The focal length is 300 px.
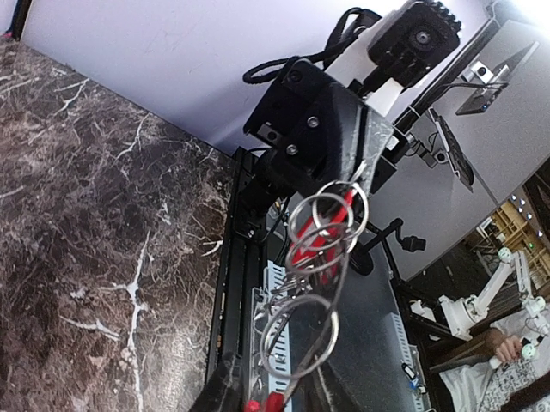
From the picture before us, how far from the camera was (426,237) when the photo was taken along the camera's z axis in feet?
3.901

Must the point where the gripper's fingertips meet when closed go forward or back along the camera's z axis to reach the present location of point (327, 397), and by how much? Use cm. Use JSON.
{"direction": "back", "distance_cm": 2.9}

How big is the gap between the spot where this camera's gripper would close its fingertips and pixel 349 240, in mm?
55

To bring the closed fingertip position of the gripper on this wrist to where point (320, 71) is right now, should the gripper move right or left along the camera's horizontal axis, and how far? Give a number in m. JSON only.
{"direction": "right", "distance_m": 0.027}

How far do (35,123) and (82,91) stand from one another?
16.5 cm

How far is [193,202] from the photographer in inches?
19.66

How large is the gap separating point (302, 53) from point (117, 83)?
455mm

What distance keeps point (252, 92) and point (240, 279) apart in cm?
43.3

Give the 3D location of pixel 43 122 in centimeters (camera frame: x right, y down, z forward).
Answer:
(-38.0, -14.3, 38.3)

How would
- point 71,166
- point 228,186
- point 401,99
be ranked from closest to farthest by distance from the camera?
point 71,166 → point 228,186 → point 401,99

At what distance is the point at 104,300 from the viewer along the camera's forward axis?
0.289 m

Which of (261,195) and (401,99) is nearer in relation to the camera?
(261,195)

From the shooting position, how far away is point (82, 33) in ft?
1.751

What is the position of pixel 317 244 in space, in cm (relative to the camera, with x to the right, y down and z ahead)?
(2.0, 1.5, 12.0)

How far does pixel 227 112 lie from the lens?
684 millimetres

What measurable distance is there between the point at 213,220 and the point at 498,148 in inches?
44.73

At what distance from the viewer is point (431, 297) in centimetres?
82.3

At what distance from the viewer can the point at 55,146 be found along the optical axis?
1.229 ft

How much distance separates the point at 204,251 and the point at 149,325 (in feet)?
0.515

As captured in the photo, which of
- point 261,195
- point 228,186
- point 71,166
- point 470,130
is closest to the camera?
point 71,166

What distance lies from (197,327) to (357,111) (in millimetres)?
312

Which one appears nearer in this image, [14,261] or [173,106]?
[14,261]

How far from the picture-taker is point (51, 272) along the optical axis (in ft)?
0.870

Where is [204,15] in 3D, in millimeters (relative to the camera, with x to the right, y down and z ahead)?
(-138, -419, 538)

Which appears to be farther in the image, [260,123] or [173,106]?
[173,106]

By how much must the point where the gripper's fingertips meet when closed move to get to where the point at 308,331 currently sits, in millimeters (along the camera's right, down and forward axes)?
(64, 148, 354)

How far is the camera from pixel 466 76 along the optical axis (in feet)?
1.901
